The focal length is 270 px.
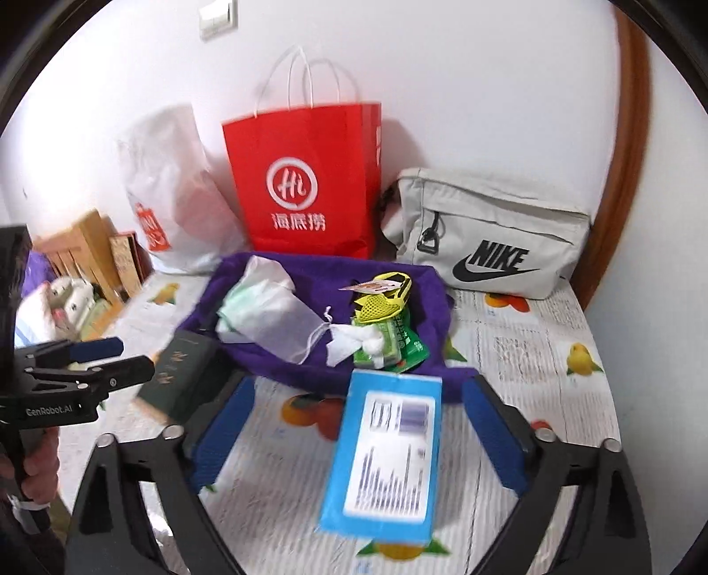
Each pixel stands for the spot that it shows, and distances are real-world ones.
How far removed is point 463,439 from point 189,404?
297 millimetres

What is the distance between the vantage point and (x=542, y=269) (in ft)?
1.182

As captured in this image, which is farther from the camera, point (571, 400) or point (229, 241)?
point (229, 241)

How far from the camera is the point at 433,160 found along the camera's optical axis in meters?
0.430

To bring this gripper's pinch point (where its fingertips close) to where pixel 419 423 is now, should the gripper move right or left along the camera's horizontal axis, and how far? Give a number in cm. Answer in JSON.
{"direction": "right", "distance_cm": 5.0}

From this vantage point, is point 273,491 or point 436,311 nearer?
point 273,491

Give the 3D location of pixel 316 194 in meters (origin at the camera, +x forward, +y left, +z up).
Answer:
(0.381, 0.065, 0.158)

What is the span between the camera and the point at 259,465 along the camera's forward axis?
0.771 feet

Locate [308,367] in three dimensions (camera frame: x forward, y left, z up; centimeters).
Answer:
(28.7, 5.6, -7.3)

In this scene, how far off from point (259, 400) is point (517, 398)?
0.314 metres

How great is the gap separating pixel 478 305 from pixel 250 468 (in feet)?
1.272

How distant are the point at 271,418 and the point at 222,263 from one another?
27.3 cm

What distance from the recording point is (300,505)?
206 millimetres

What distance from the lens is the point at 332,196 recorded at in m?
0.379

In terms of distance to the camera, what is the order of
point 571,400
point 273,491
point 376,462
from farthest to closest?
point 571,400 > point 273,491 > point 376,462

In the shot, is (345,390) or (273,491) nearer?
(273,491)

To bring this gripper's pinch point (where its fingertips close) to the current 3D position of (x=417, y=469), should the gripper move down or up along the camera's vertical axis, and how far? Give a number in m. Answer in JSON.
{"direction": "down", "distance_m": 0.099}

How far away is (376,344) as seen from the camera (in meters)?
0.285

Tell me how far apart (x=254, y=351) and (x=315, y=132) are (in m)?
0.304

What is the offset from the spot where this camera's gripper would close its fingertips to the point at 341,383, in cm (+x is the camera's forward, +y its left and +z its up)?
(15.7, 2.1, -5.3)

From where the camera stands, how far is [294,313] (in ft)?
1.168

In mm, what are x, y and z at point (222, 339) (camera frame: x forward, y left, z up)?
(329, 184, -52)

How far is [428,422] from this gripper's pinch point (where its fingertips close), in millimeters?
125

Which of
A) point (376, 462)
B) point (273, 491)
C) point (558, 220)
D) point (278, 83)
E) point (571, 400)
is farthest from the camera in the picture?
point (278, 83)

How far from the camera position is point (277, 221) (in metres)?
0.429

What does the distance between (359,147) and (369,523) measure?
0.410 metres

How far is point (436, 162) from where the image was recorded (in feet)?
1.414
